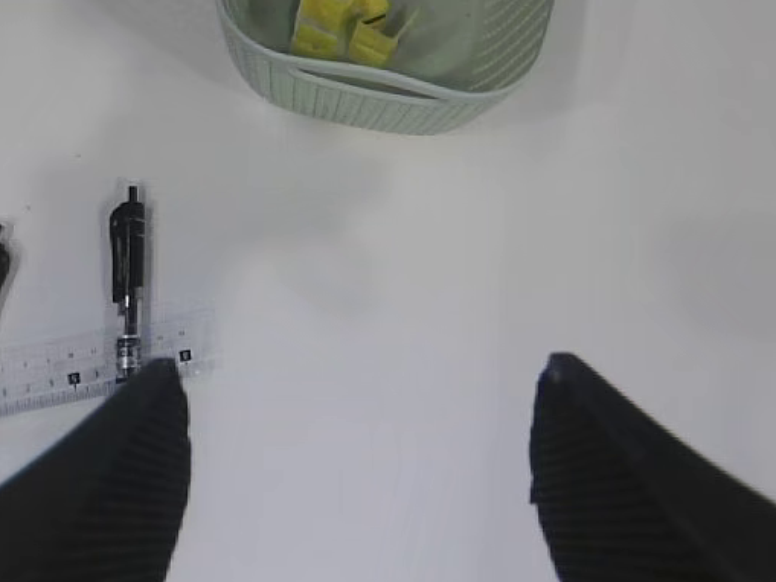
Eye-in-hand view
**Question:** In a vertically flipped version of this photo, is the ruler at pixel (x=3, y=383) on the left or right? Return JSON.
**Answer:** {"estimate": "left"}

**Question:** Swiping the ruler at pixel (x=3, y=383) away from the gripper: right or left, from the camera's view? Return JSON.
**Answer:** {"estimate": "left"}

